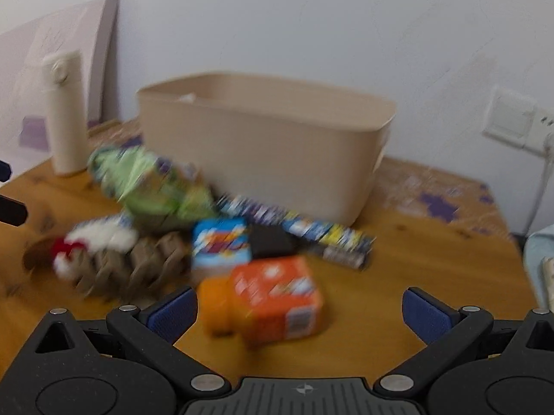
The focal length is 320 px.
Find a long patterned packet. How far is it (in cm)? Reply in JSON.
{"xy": [307, 232], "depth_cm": 29.2}
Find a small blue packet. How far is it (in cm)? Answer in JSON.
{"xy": [221, 245], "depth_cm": 26.1}
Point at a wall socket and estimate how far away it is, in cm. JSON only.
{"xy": [526, 120], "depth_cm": 45.1}
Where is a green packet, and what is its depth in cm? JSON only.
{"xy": [152, 185], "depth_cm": 24.5}
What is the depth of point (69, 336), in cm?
6.4
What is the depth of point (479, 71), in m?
0.443
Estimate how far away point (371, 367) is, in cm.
20.2
